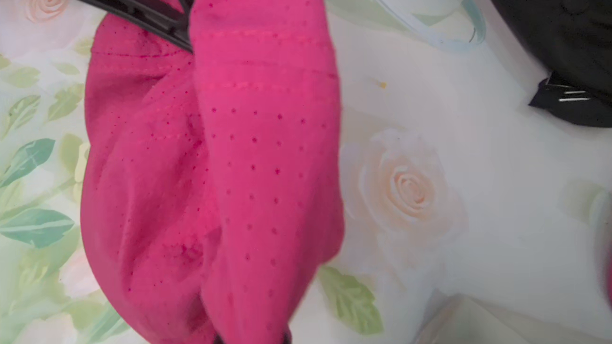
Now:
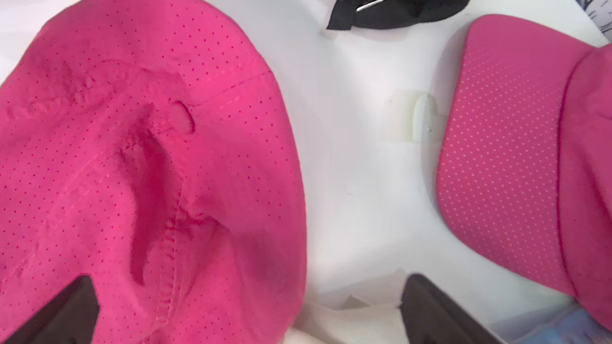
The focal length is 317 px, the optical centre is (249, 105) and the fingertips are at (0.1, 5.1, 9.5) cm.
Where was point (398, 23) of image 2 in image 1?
[597, 120]
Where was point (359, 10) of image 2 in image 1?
[561, 101]
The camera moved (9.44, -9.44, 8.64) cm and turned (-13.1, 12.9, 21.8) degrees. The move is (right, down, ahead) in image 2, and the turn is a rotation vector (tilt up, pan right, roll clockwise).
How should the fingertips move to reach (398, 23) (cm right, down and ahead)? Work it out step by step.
Same point in image 1: (597, 120)
Lens distortion: small, but non-square pixels can throw off triangulation
Estimated depth ~ 20.7 cm
Right of the camera ~ 9.8 cm
Down from the camera ~ -5.0 cm
From the fingertips = (right, down, depth) - fingertips = (9.8, -5.0, 20.7) - (0.1, 5.1, 9.5) = (9.7, -10.1, 11.2) cm
Would the fingertips close on that exact spot? no
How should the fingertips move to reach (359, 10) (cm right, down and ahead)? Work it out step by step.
Same point in image 1: (561, 101)
Lens distortion: small
Corrected for the turn = (561, 101) rotated by (13.1, -12.9, -21.8) degrees = (427, -58)
Parallax in x = 427 - 359 = 68 px
Pixels from centre = 427 - 249 = 178 px
Depth = (focal length * move right - pixels from centre * move ahead) / parallax = (317 * 9.44 - 178 * 8.64) / 68 = (2992.48 - 1537.92) / 68 = 1454.56 / 68 = 21.4 cm
Right of the camera ~ 7.4 cm
Down from the camera ~ -6.0 cm
From the fingertips = (right, down, depth) - fingertips = (7.4, -6.0, 21.4) - (0.1, 5.1, 9.5) = (7.3, -11.1, 11.9) cm
Would the fingertips close on that exact spot? no
